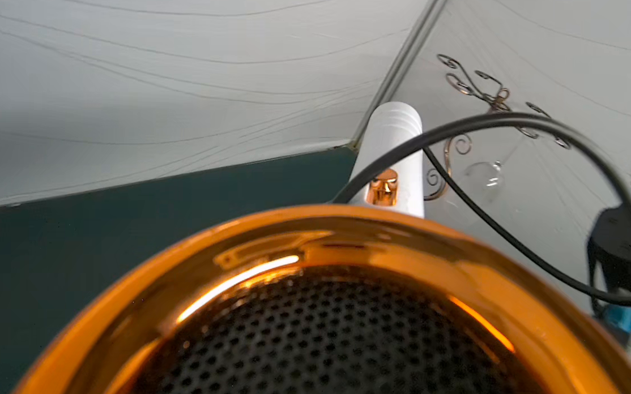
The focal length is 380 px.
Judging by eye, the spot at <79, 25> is 42 centimeters from the camera.
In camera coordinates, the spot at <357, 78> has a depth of 82 centimeters.
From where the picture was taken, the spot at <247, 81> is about 63 centimeters away.
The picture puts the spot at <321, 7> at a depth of 62 centimeters.
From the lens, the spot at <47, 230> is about 51 centimeters away.
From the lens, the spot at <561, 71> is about 67 centimeters away.
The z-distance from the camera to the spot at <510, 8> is 70 centimeters.
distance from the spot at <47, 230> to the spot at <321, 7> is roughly 50 centimeters
